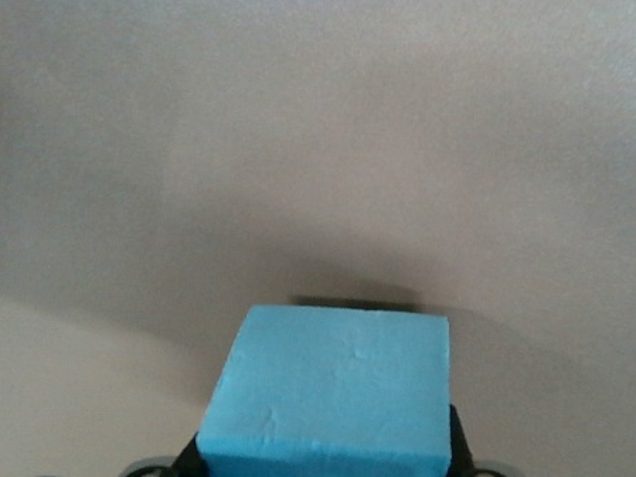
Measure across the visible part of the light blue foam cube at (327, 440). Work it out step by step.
Real size ~ 5.8 cm
Opposite edges: (197, 440), (449, 440)
Size in the image = 449 - 197 = 252 px
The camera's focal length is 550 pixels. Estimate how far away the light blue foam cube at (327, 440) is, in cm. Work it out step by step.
Distance = focal length * real size / size in the image = 550 * 5.8 / 252 = 12.7 cm
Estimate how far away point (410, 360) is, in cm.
15.2
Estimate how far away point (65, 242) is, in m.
0.193
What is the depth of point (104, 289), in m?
0.198
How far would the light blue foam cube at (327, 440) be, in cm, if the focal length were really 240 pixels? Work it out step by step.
Distance = focal length * real size / size in the image = 240 * 5.8 / 252 = 5.5 cm
